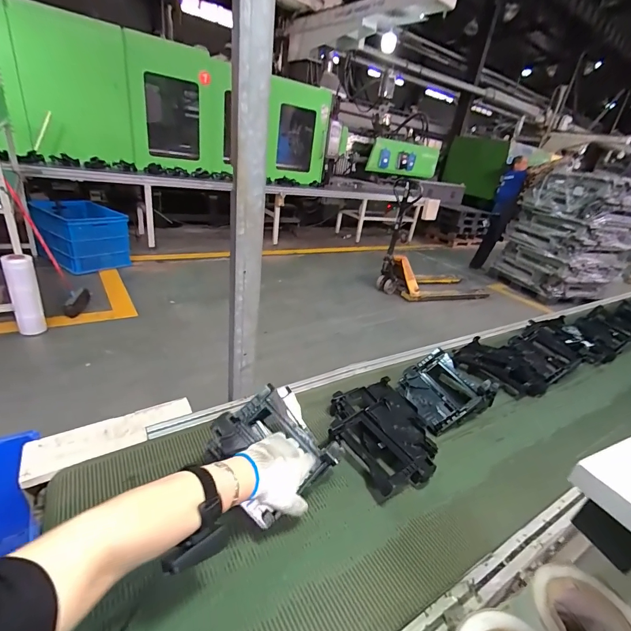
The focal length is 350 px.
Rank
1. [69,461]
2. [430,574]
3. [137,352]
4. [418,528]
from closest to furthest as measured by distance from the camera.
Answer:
1. [430,574]
2. [418,528]
3. [69,461]
4. [137,352]

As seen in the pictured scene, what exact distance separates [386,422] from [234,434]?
0.32 metres

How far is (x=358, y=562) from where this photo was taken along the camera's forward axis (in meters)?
0.54

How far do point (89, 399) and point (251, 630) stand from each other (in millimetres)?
1949

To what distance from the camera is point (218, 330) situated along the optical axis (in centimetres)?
242.5

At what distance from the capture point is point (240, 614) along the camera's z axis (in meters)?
0.47

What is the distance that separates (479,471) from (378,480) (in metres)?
0.25

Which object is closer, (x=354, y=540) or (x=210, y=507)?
(x=210, y=507)

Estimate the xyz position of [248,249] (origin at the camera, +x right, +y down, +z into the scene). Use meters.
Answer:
(-0.131, -0.127, 0.701)

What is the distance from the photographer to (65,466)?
0.67 metres

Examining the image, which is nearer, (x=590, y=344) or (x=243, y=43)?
(x=243, y=43)

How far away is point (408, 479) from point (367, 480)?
80mm

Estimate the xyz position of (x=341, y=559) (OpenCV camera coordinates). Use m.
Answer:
(0.041, 0.383, 0.541)

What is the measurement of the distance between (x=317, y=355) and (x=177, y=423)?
5.759 feet

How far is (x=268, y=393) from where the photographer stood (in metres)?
0.61

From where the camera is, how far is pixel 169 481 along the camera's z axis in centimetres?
40.1

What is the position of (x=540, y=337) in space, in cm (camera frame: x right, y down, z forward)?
(76.1, 7.8, 117.0)

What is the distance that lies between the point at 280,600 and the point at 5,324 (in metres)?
2.62

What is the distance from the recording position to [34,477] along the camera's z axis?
25.31 inches

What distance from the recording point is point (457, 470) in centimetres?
71.1

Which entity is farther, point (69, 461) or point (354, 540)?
point (69, 461)

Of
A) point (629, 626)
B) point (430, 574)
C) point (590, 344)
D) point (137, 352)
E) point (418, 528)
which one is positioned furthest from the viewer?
point (137, 352)

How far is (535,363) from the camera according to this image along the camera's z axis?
1036 millimetres
